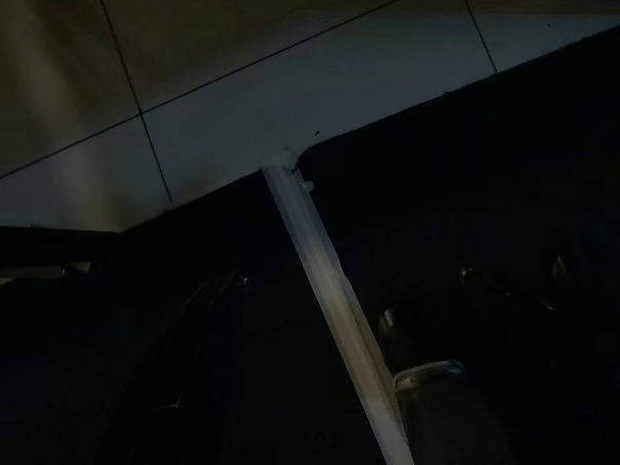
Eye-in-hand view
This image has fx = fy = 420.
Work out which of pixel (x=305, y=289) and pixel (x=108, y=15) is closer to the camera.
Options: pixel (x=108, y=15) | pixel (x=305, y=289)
pixel (x=305, y=289)

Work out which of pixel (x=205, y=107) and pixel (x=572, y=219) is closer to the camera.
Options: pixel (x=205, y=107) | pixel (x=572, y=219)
pixel (x=572, y=219)

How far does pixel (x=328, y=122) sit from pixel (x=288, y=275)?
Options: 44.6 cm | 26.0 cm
26.0 cm

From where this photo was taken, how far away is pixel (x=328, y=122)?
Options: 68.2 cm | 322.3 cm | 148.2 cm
68.2 cm

